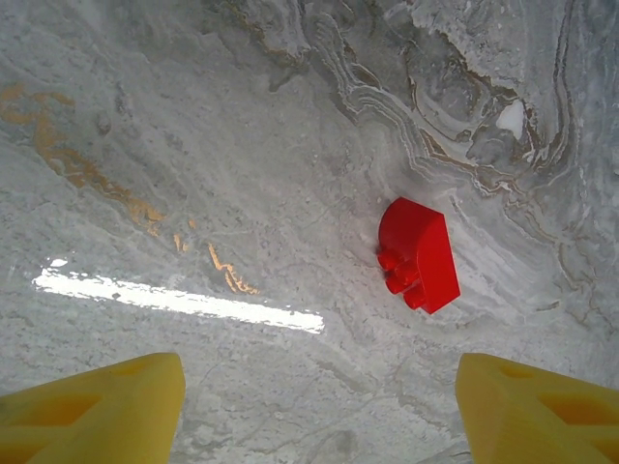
What is the distance between point (356,331) and point (148,436), measured point to point? Answer in centimetres.

approx. 14.4 centimetres

how far away is point (380,260) from the camera in this shot
Answer in centimetres.

approx. 19.1 centimetres

Distance from camera: which is greater, point (161,243) or point (148,436)?

point (161,243)

How far away from the viewer does point (204,73) sit? Answer in centimetres.

approx. 13.8 centimetres

Distance from camera: which is greater, point (356,331) or point (282,234)?

point (356,331)

Tell me the distance from the camera to point (290,208). Answer in centimetres.

approx. 16.9 centimetres

